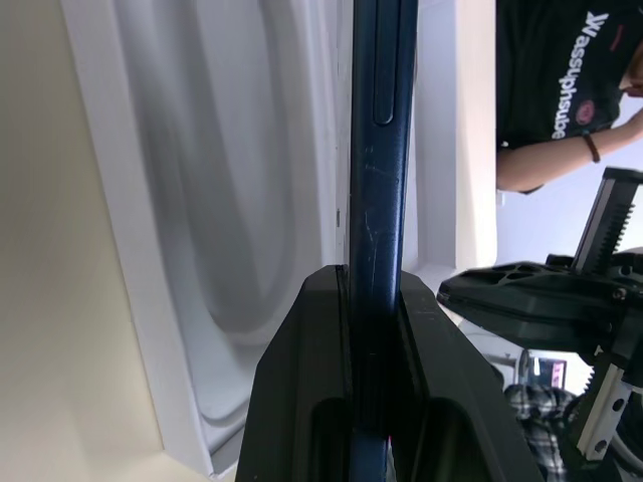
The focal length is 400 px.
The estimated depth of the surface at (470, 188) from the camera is 37 cm.
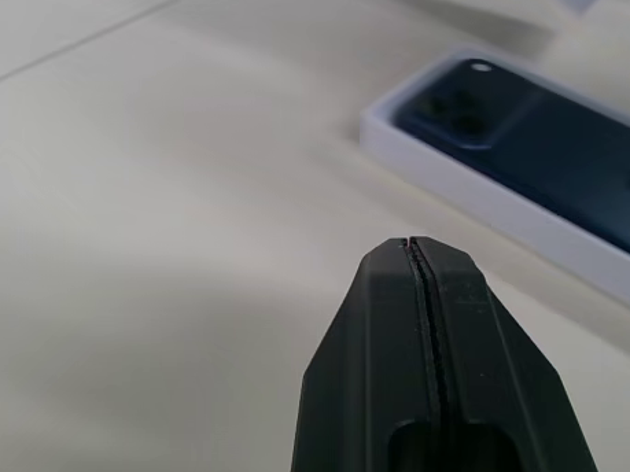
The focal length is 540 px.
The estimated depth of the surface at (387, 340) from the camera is 7 cm.
